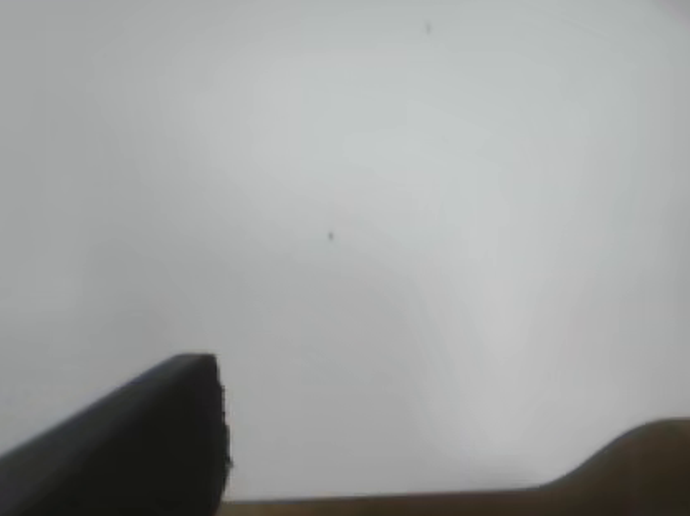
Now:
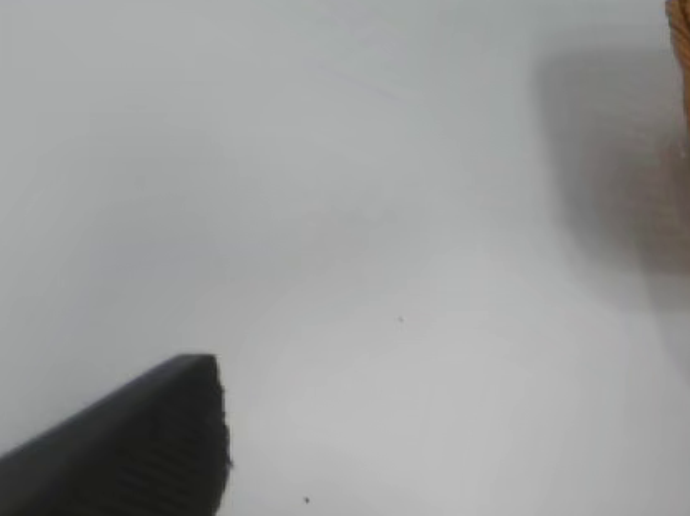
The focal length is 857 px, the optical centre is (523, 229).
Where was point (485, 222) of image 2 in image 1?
out of view
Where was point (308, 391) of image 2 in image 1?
[329, 104]
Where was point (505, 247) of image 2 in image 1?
out of view
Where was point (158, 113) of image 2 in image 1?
out of view
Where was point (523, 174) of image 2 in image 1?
out of view
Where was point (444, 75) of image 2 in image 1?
out of view
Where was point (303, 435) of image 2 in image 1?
[326, 155]
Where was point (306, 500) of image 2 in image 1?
[333, 226]
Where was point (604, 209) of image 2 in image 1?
out of view
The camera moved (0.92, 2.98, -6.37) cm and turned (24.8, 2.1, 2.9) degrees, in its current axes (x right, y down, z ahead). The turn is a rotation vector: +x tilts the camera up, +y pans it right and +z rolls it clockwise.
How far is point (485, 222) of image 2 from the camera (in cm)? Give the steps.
Same point in image 1: out of view, so can't triangulate
Depth by eye ≈ 47.3 cm
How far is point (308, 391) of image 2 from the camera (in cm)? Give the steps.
Same point in image 1: (329, 104)
Lens distortion: small
With the camera's turn undone = (329, 104) rotated by (-24.8, -2.1, -2.9) degrees = (291, 495)
Disparity in y = 495 - 391 = 104 px
Pixels from centre = 495 - 229 = 266 px
Depth = (focal length * move down - pixels from centre * move ahead) / disparity = (857 * 2.98 - 266 * (-6.37)) / 104 = (2553.86 - (-1694.42)) / 104 = 4248.28 / 104 = 40.8 cm
